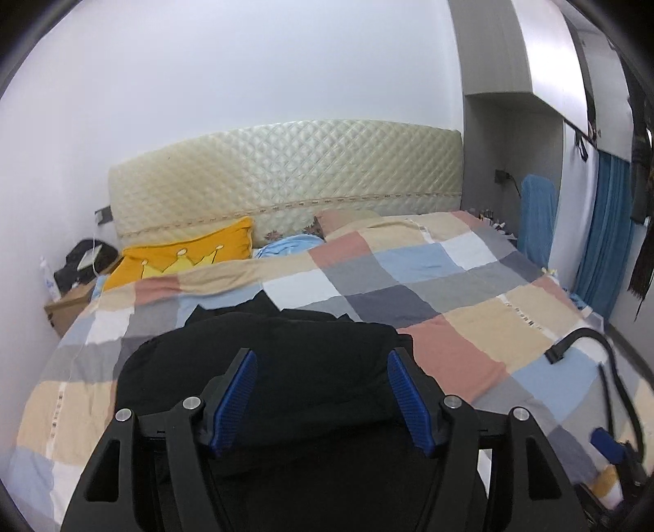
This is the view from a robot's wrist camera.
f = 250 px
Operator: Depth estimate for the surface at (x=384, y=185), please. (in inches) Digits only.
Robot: 41
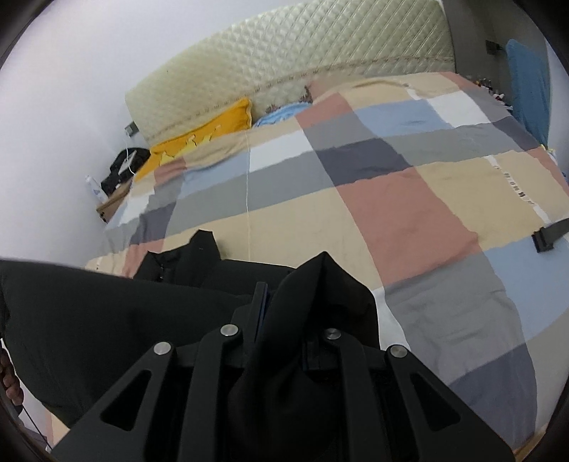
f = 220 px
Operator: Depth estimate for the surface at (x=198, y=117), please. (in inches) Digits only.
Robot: 37
